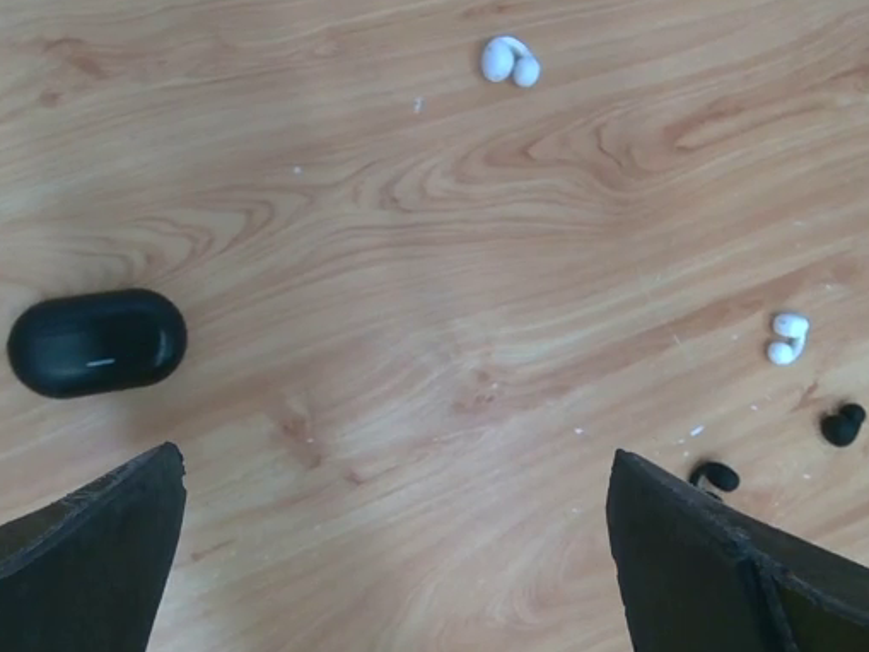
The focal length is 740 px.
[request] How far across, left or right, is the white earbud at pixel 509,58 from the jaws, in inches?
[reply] 2.0 inches to the right.
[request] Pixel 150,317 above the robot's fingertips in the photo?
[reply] Yes.
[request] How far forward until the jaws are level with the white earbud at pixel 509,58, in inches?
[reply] About 9.7 inches along the axis.
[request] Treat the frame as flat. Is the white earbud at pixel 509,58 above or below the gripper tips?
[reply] In the frame, the white earbud at pixel 509,58 is above the gripper tips.
